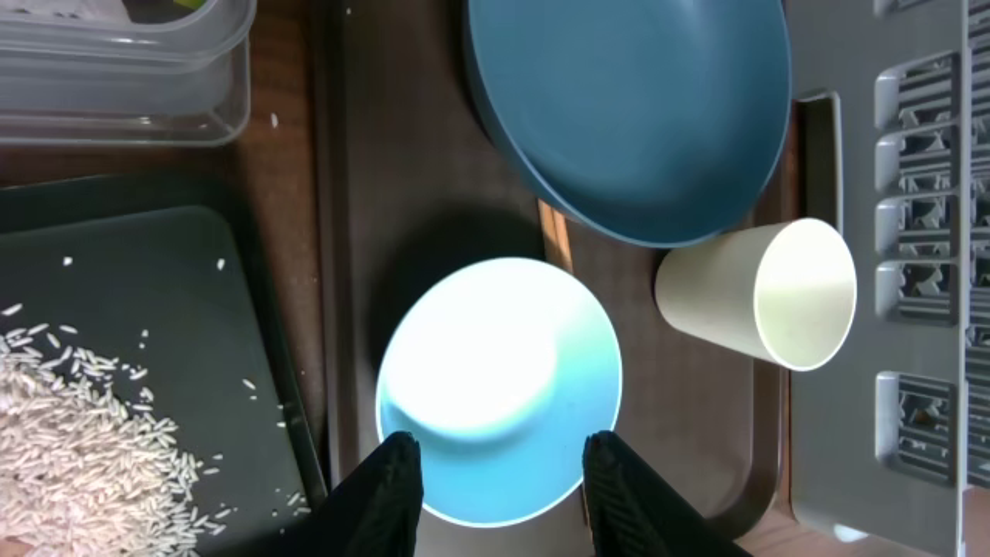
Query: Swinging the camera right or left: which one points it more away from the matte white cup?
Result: left
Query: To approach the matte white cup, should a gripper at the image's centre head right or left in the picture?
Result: right
